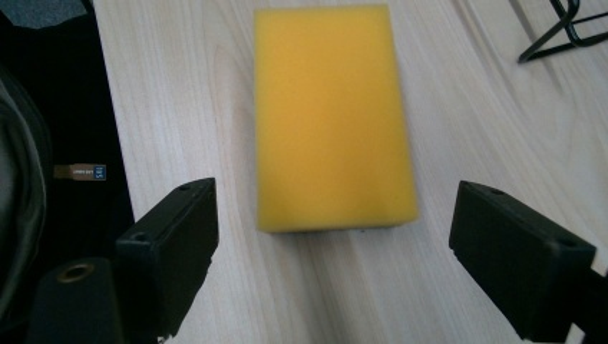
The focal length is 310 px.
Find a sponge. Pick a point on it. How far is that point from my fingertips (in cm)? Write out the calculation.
Where the fingertips would meet: at (328, 189), depth ~ 11.2 cm
Sponge: at (336, 178), depth ~ 13.7 cm
Ahead = object depth - fingertip depth = 13.7 - 11.2 = 2.5 cm
Right of the fingertips ~ 0.6 cm
Down from the fingertips ~ -0.4 cm
Distance = sqrt(ahead**2 + right**2 + down**2) = sqrt(2.5**2 + 0.6**2 + (-0.4)**2) = 2.6 cm
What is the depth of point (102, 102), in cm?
27.8
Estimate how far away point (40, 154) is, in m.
0.25
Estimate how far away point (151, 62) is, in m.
0.19
